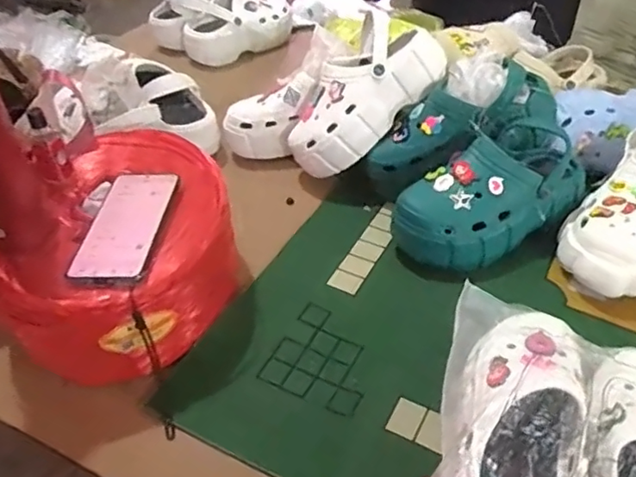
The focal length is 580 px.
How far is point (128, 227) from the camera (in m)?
0.587
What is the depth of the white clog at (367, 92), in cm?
82.8
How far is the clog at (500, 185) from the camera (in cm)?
73.7
